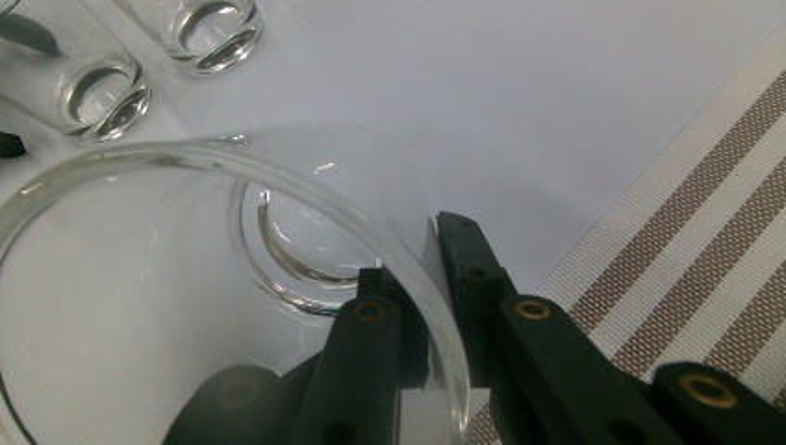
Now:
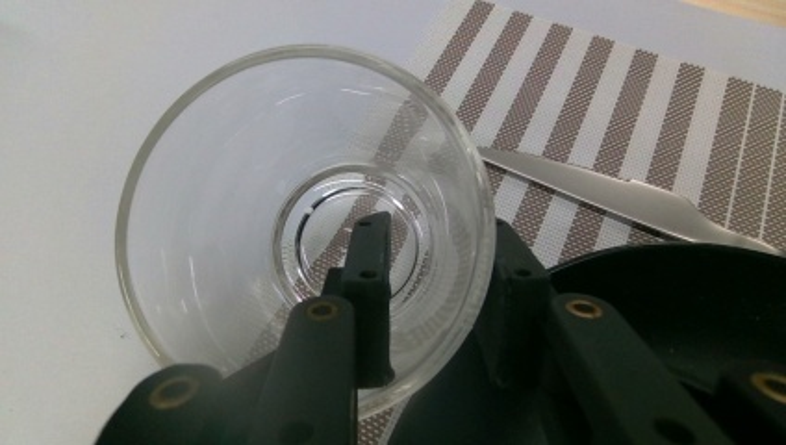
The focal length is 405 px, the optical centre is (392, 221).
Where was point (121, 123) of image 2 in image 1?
[442, 72]
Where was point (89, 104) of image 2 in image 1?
[413, 50]
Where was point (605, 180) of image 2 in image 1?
out of view
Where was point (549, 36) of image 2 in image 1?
out of view
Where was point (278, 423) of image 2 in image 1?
on the gripper
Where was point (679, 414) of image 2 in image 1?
on the gripper
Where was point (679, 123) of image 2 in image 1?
out of view
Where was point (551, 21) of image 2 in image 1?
out of view
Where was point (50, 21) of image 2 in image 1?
out of view
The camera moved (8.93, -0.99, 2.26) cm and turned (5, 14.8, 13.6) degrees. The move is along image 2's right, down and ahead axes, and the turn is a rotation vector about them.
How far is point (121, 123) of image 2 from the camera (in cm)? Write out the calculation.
Same point in image 1: (442, 72)
Lens distortion: small
Without the rotation = (442, 72) rotated by (-5, -14.8, -13.6) degrees = (306, 114)
Parallax in x = 306 − 121 = 185 px
Pixels from centre = 306 − 392 = -86 px
Depth = (focal length × move right − pixels from centre × move ahead) / parallax = (405 × 8.93 − (-86) × 2.26) / 185 = (3616.65 − (-194.36)) / 185 = 3811.01 / 185 = 20.6 cm
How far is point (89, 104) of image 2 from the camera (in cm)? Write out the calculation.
Same point in image 1: (413, 50)
Lens distortion: small
Without the rotation = (413, 50) rotated by (-5, -14.8, -13.6) degrees = (272, 98)
Parallax in x = 272 − 89 = 183 px
Pixels from centre = 272 − 392 = -120 px
Depth = (focal length × move right − pixels from centre × move ahead) / parallax = (405 × 8.93 − (-120) × 2.26) / 183 = (3616.65 − (-271.2)) / 183 = 3887.85 / 183 = 21.2 cm
